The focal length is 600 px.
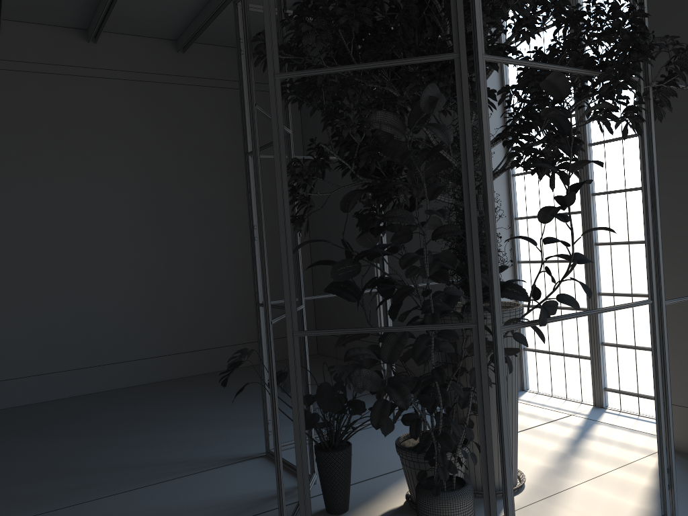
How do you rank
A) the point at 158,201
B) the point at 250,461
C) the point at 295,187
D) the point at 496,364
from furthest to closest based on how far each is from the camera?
the point at 158,201
the point at 250,461
the point at 295,187
the point at 496,364

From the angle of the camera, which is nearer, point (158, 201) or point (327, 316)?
point (158, 201)

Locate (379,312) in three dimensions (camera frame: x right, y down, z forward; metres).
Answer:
(0.30, 0.47, 5.08)

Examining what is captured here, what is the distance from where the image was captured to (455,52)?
7.91 ft

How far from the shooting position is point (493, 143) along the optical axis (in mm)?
3639

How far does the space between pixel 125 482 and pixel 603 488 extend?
10.2ft

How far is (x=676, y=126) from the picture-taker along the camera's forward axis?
3840 mm

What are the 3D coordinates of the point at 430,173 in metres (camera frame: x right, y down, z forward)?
(0.48, -0.47, 3.33)

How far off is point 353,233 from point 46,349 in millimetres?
3857

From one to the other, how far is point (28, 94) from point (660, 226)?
6.63m

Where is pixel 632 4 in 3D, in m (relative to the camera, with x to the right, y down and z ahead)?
(1.44, -1.27, 2.98)

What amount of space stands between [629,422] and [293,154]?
3308 mm

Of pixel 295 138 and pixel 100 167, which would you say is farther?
pixel 295 138

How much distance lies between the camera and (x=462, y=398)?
3.00 m

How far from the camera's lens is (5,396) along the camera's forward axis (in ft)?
21.6

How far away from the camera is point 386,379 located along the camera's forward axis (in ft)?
8.28

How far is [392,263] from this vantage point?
6.93 metres

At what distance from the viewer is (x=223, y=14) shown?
6948 mm

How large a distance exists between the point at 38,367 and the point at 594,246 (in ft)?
19.7

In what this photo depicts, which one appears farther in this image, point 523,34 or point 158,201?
point 158,201

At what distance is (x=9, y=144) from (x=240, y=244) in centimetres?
295

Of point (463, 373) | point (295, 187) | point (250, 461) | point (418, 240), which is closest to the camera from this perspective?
point (295, 187)

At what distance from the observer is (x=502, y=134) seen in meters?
3.24
